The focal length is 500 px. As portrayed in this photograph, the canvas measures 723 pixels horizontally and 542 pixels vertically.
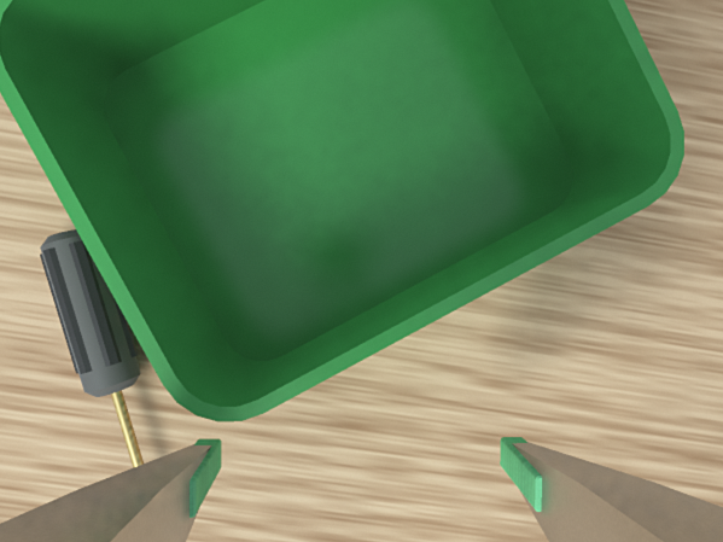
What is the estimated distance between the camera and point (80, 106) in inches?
6.73

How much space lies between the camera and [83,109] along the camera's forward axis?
0.17 meters

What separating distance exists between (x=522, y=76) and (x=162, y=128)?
0.14m

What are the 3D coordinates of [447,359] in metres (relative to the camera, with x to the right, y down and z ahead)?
(0.035, 0.035, 0.203)

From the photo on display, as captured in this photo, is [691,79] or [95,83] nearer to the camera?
[95,83]

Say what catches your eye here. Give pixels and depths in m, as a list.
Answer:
- bin [325,152]: 0.195 m
- screwdriver [92,326]: 0.177 m

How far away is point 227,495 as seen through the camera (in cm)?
20.1

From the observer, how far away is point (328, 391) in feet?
0.66

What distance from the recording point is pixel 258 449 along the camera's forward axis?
0.658ft

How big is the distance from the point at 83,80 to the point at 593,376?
22.2 cm

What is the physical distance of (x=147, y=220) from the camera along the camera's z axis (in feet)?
0.59

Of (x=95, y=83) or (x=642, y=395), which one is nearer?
(x=95, y=83)

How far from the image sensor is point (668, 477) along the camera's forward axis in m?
0.21

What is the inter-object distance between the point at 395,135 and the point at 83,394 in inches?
6.18

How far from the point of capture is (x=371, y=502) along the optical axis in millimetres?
203

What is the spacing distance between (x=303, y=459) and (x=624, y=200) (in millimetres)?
149

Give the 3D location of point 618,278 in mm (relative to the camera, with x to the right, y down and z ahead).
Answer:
(105, 3, 205)
